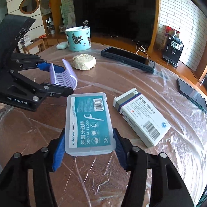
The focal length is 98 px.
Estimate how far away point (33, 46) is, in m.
1.680
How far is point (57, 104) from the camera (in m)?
0.169
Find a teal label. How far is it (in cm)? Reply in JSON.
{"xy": [89, 120], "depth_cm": 10.9}
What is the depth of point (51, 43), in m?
1.733
